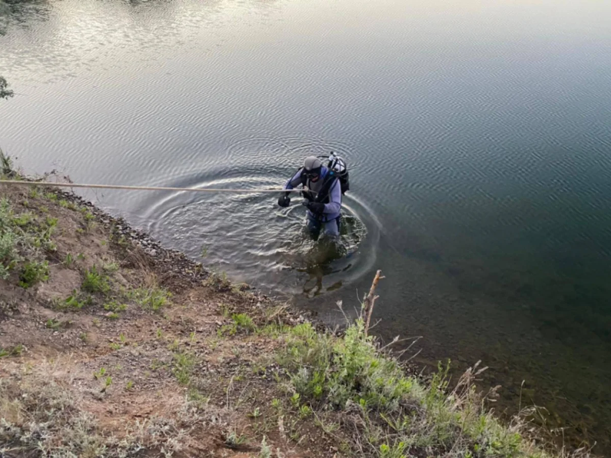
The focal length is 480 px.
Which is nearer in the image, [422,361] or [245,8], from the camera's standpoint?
[422,361]

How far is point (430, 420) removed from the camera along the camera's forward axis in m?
5.07

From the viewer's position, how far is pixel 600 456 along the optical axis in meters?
7.21

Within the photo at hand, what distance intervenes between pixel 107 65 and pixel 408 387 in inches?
730

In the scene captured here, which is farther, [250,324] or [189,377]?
[250,324]

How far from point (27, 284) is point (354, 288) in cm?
597

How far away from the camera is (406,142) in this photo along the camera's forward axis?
15584 millimetres

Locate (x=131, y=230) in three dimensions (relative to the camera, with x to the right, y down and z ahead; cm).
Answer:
(-398, 3, 1090)

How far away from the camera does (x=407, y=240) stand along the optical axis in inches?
458

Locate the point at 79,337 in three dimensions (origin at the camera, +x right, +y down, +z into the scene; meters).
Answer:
(-2.95, 1.42, 6.22)

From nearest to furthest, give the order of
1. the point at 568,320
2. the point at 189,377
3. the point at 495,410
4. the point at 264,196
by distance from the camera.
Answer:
1. the point at 189,377
2. the point at 495,410
3. the point at 568,320
4. the point at 264,196

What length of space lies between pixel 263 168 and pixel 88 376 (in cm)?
930

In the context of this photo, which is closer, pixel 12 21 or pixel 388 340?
pixel 388 340

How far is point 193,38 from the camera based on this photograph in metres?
22.3

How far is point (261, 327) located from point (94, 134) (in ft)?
33.6

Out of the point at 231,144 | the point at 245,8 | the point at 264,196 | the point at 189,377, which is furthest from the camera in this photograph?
the point at 245,8

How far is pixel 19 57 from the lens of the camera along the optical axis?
62.0 feet

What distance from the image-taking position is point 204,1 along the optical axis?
27128mm

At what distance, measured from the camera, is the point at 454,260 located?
1109 centimetres

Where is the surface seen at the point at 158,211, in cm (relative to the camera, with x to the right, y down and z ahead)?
(-363, -44, 1177)

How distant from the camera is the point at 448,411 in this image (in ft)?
17.5

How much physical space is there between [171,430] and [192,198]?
8.50 meters

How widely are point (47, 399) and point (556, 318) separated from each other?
362 inches
